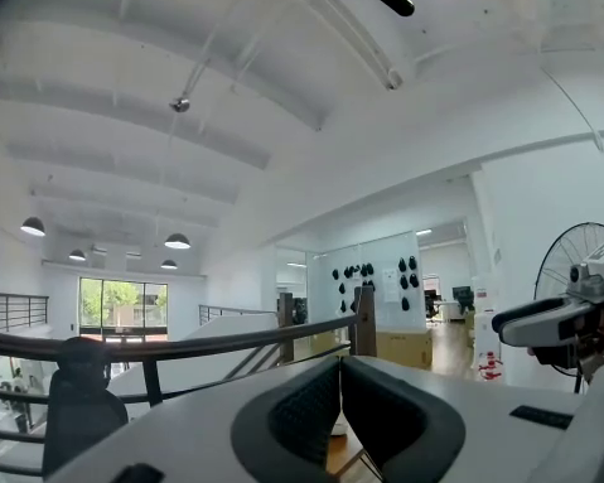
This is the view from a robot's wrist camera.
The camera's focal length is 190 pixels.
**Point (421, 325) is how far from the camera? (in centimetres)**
271.2 centimetres

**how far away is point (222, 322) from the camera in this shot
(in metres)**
2.166 metres

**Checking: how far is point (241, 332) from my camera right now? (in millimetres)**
2261 millimetres

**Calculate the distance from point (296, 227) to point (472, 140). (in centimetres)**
219.9 centimetres

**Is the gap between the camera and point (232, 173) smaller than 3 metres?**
no

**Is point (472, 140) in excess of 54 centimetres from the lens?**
yes

